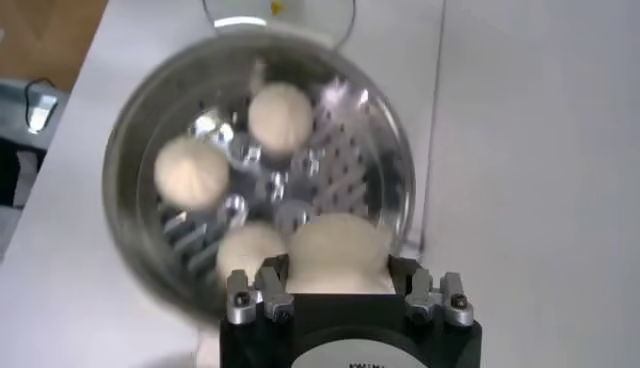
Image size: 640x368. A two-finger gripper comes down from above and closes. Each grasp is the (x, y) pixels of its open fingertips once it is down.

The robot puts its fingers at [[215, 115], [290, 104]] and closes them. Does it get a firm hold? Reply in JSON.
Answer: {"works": false, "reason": "finger_hits_object"}

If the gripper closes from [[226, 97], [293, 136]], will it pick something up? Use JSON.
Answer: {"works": false, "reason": "finger_hits_object"}

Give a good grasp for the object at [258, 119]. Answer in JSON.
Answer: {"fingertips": [[249, 100], [314, 138]]}

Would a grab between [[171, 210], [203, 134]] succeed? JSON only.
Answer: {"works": true}

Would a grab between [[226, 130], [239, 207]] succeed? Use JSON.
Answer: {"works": false, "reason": "slips"}

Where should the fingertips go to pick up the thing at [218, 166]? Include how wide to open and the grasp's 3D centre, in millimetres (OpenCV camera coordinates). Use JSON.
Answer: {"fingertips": [[178, 213], [204, 135]], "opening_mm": 89, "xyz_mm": [-141, -13, 350]}

